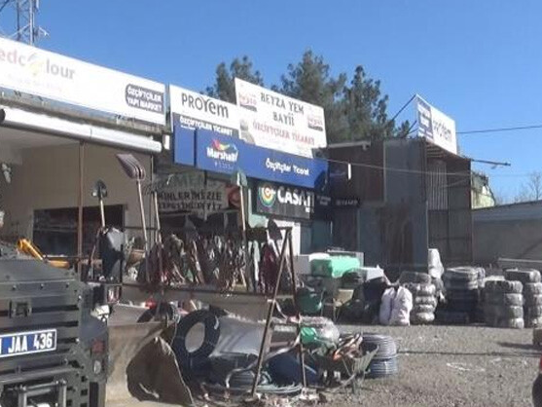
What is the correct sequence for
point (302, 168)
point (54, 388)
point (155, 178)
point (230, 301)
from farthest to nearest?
point (302, 168)
point (155, 178)
point (230, 301)
point (54, 388)

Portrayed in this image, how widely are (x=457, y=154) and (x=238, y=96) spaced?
10.4 m

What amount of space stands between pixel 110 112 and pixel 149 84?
193 cm

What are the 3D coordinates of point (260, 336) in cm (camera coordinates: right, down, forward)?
(-13, 160, 1098)

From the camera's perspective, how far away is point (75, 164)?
22.3 m

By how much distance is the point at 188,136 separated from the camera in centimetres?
2408

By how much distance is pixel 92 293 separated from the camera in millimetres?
5572

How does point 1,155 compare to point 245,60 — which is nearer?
point 1,155

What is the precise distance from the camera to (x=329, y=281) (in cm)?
2346

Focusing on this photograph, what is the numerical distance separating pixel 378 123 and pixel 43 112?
39.7 meters

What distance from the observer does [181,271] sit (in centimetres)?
1107

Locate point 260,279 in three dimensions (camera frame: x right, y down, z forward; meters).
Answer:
(-0.13, 0.88, 10.52)

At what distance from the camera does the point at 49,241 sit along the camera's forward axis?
79.4 feet

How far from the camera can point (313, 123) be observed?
3324 cm

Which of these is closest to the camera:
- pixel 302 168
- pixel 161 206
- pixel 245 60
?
pixel 161 206

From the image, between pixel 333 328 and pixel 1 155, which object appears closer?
pixel 333 328

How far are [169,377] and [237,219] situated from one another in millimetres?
2757

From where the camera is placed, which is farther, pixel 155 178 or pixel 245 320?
pixel 155 178

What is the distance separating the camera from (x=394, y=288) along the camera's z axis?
68.4ft

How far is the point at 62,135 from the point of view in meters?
19.1

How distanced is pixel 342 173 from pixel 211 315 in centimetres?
2277

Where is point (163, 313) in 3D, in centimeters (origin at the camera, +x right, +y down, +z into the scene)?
(-127, 130, 1070)

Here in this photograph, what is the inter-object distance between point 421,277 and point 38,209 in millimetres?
9799
